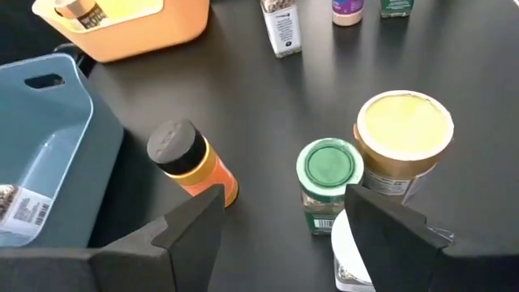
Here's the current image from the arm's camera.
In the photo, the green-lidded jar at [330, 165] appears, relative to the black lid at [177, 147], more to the right.
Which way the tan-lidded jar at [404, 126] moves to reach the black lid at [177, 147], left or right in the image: left.
